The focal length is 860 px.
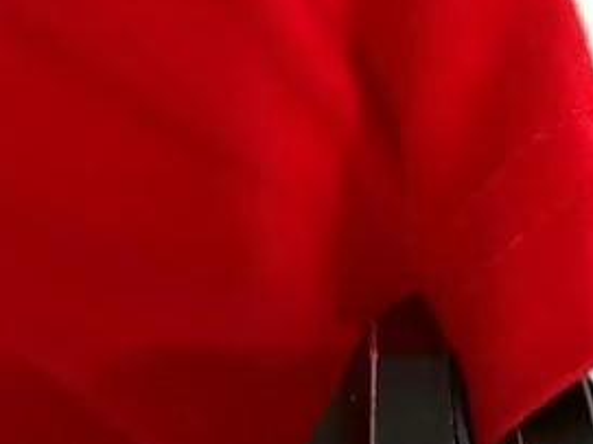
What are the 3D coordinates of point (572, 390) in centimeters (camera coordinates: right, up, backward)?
(2.1, -1.3, -6.5)

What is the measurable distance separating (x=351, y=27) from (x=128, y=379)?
44mm

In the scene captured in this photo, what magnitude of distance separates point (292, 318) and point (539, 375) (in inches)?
1.25

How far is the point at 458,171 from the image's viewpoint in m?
0.081

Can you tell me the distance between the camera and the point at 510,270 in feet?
0.234

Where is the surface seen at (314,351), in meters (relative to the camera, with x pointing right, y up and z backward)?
(0.002, -0.013, -0.090)

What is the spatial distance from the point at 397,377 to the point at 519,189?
21mm

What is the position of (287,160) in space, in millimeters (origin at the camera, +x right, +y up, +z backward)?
(-1, 7, -93)

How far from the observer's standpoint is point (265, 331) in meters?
0.091

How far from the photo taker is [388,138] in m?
0.091

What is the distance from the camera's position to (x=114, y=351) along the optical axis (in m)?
0.092

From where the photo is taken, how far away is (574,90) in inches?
3.08

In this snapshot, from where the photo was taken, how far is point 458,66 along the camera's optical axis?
85mm

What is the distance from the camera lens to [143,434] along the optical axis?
0.091 m

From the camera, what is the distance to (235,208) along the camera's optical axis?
0.093 m

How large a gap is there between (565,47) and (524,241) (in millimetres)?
21
